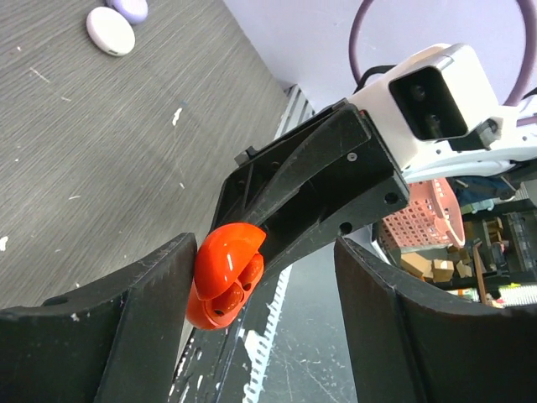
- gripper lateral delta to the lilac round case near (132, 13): left 15 cm
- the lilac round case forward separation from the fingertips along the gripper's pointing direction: 32 cm
